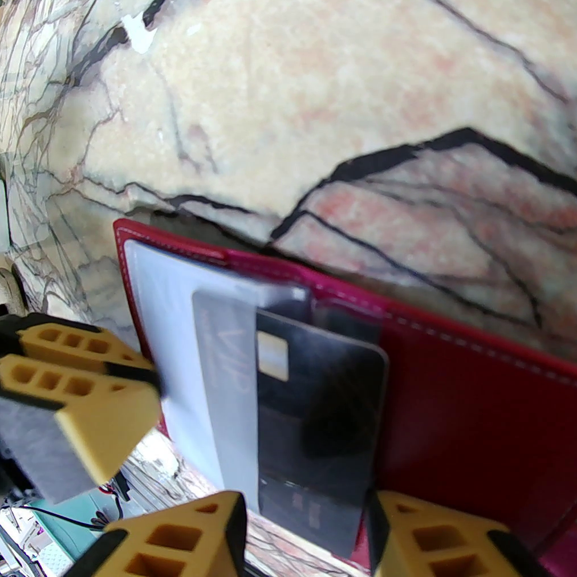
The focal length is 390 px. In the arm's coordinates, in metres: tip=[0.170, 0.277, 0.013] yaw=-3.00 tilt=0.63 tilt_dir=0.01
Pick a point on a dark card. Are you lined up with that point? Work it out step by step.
Dark card: at (318, 404)
Where the gripper would land if it went straight down: (328, 468)
Offset right in the image ≈ -0.003 m
Offset up in the image ≈ 0.021 m
Image right, in the arm's axes = (cos(yaw), sin(yaw)) = (cos(-3.00), sin(-3.00)) = (-0.990, -0.141)
Image up, in the arm's axes = (-sin(yaw), cos(yaw)) = (0.141, -0.990)
Move = offset right × image right + offset up × image up = -0.003 × (-0.990, -0.141) + 0.021 × (0.141, -0.990) = (0.006, -0.020) m
Target = tip + move = (0.170, 0.277) + (0.006, -0.020) = (0.176, 0.257) m
Length of the move = √(0.006² + (-0.020)²) = 0.021 m
Lined up (within 0.02 m)? 0.021 ≥ 0.02, so no
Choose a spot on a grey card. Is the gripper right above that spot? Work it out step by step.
Grey card: at (221, 357)
Where the gripper would land if it went straight down: (328, 468)
Offset right in the image ≈ -0.035 m
Offset up in the image ≈ 0.022 m
Image right, in the arm's axes = (cos(yaw), sin(yaw)) = (cos(-3.00), sin(-3.00)) = (-0.990, -0.141)
Image up, in the arm's axes = (-sin(yaw), cos(yaw)) = (0.141, -0.990)
Move = offset right × image right + offset up × image up = -0.035 × (-0.990, -0.141) + 0.022 × (0.141, -0.990) = (0.038, -0.017) m
Target = tip + move = (0.170, 0.277) + (0.038, -0.017) = (0.208, 0.260) m
Length of the move = √(0.038² + (-0.017)²) = 0.042 m
Lined up (within 0.02 m)? 0.042 ≥ 0.02, so no
